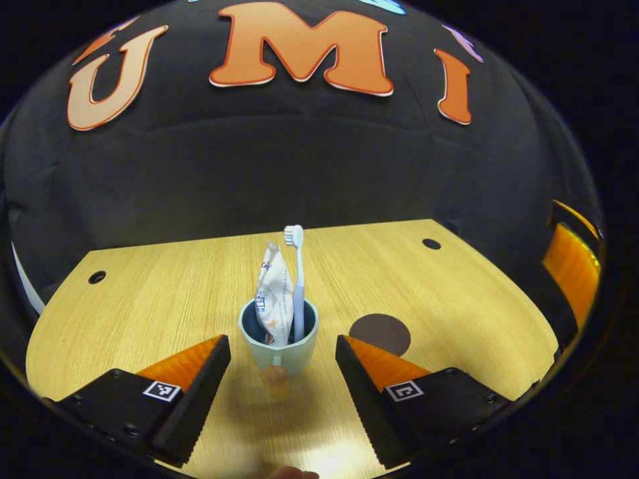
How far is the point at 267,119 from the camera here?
35.6 cm

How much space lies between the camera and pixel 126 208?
34.8cm

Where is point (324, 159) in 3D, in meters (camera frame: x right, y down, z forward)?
(0.017, -0.205, 0.450)

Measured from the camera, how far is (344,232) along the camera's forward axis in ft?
1.856

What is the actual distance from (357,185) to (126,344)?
619 millimetres

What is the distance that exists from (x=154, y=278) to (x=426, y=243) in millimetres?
678

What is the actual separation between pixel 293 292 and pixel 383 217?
0.486 meters

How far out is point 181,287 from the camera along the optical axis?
12.98 inches

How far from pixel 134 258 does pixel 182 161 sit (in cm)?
30.4

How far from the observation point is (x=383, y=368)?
9.6cm

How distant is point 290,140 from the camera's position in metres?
0.399

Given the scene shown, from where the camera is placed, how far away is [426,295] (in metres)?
0.366

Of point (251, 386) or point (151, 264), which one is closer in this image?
point (251, 386)

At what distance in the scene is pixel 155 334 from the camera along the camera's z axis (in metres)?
0.224

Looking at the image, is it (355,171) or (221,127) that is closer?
(221,127)

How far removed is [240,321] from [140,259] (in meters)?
0.419

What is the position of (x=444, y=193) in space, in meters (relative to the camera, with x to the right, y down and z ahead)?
(0.425, -0.171, 0.609)

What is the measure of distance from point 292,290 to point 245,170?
1.085 ft

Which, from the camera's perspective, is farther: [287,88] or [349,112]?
[349,112]

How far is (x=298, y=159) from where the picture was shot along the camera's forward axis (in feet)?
1.417

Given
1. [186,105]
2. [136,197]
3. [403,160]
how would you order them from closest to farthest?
[186,105]
[136,197]
[403,160]

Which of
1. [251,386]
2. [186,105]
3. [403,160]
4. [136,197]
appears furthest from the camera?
[403,160]

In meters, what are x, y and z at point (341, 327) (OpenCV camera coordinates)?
(0.038, 0.149, 0.294)
